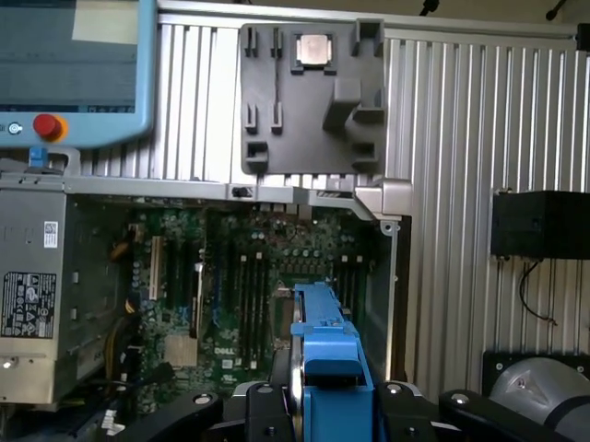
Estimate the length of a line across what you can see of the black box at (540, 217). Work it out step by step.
True size ~ 8.1 cm
Edges: (540, 191), (540, 258)
Apparent size = 258 - 191 = 67 px
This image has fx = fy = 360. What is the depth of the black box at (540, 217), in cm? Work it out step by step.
Distance = focal length * true size / apparent size = 360 * 8.1 / 67 = 43.5 cm
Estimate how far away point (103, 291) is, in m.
0.437
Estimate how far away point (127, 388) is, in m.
0.458
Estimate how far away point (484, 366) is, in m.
0.526
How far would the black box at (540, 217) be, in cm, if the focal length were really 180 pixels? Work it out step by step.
Distance = focal length * true size / apparent size = 180 * 8.1 / 67 = 21.8 cm
